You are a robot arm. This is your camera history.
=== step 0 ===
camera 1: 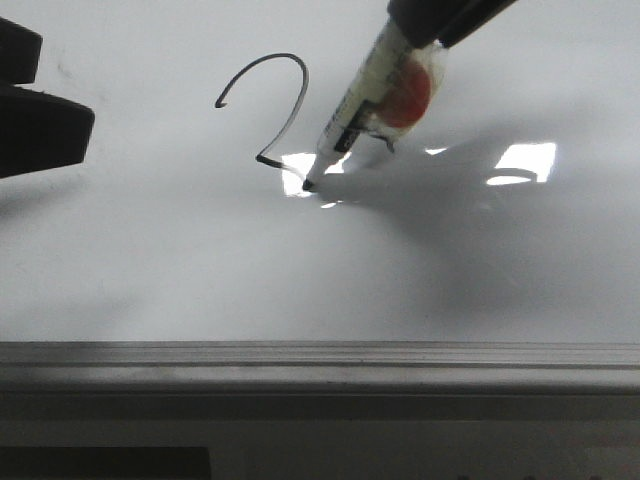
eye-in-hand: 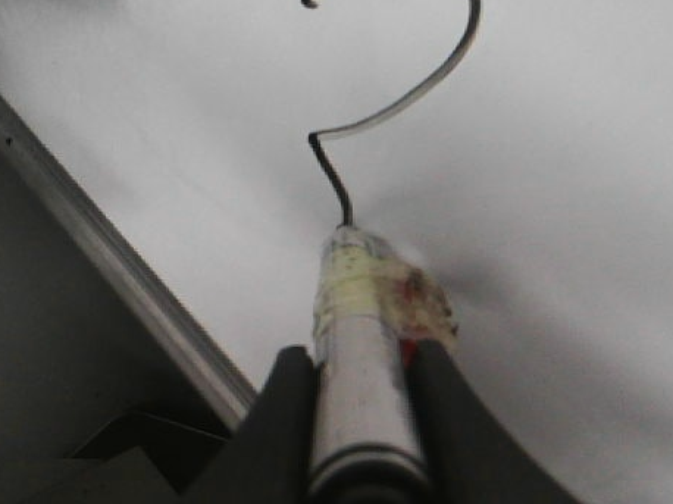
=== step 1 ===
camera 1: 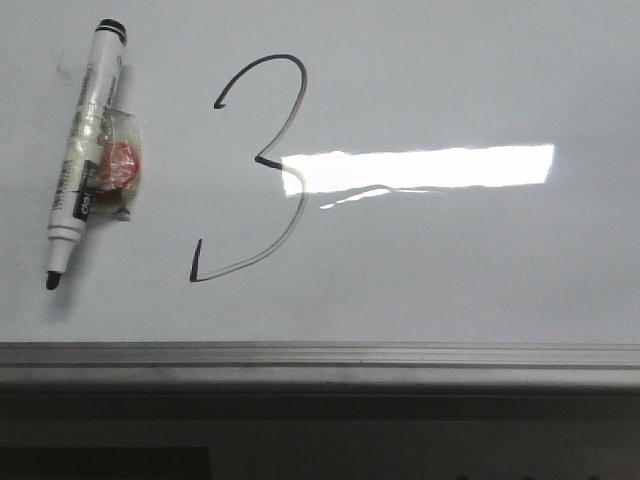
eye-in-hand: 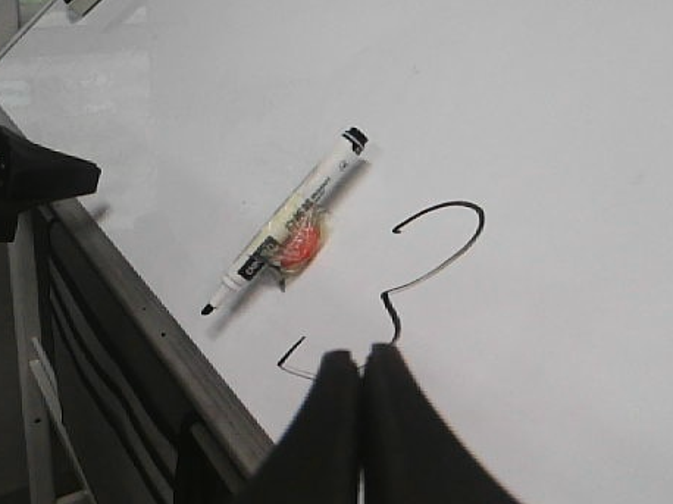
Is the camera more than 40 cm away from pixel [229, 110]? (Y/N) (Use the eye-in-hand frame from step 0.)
N
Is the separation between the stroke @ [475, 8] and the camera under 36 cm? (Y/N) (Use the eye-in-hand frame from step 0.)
Y
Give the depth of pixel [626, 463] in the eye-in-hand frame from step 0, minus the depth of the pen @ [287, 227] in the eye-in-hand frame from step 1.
-21.1 cm
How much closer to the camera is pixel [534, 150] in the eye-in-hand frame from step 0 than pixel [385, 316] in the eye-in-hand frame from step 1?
18.3 cm
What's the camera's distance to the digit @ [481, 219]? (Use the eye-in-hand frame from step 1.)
35.8 cm
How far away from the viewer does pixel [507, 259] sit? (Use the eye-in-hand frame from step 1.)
33.9 cm
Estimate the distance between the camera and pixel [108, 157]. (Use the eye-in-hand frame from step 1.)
60.7 cm
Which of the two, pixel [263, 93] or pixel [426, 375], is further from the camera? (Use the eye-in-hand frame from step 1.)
Pixel [263, 93]
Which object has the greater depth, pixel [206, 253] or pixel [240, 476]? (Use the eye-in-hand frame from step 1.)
Pixel [206, 253]
